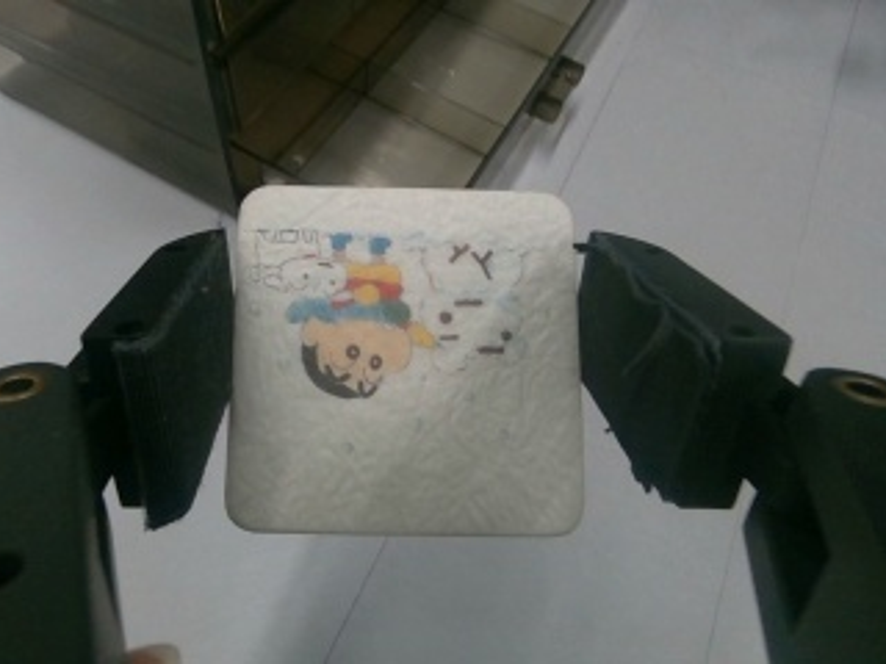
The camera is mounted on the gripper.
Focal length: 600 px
In camera coordinates, the small picture card has a depth of 9 centimetres.
The small picture card has a width of 5 centimetres.
